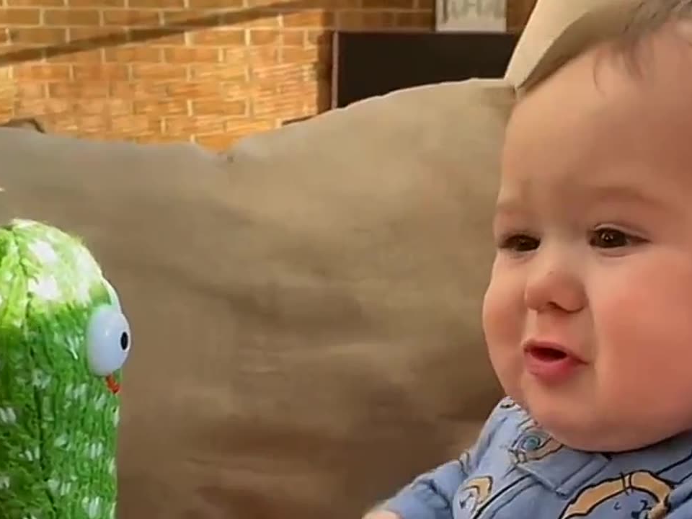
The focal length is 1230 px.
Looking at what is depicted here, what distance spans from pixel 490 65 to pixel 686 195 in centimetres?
29

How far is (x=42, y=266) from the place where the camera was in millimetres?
459

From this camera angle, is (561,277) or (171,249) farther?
(171,249)

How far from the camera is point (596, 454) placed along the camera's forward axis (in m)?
0.54

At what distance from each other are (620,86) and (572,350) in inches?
4.4

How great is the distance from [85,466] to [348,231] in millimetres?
312

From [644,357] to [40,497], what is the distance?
0.25 m

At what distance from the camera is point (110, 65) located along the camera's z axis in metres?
0.86

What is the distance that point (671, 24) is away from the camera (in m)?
0.51

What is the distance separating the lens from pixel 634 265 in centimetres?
51

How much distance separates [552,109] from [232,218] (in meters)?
0.27

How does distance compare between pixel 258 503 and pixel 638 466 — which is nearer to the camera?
pixel 638 466

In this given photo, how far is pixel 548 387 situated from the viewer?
538 mm

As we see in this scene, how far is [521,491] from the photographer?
0.56 meters

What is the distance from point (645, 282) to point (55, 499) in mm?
252

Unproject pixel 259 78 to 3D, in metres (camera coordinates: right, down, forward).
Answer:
(-0.06, -0.13, 0.85)

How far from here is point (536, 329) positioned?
54cm

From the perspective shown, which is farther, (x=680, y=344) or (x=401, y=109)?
(x=401, y=109)

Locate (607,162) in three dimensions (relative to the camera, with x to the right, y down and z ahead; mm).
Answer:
(109, -40, 512)

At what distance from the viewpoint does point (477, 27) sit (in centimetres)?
75

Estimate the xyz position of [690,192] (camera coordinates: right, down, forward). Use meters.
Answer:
(0.14, -0.03, 0.50)
